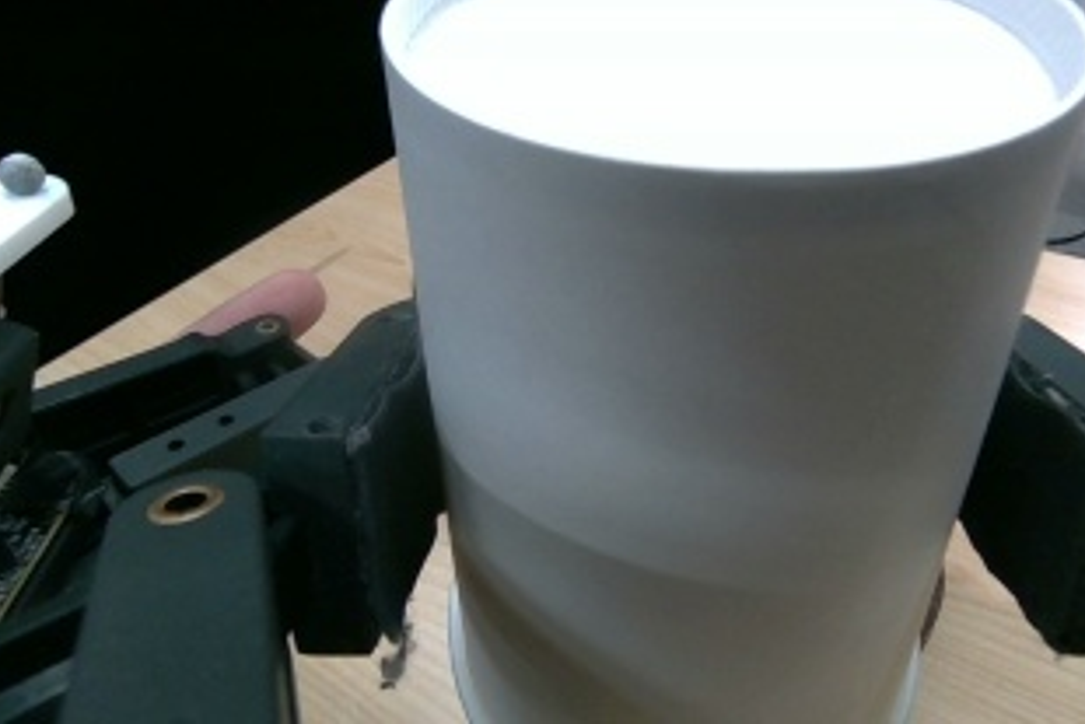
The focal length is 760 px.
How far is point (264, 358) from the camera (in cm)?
17.9
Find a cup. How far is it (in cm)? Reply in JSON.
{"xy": [729, 236], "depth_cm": 4.8}
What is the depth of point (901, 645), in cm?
8.3
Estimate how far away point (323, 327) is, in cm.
46.5
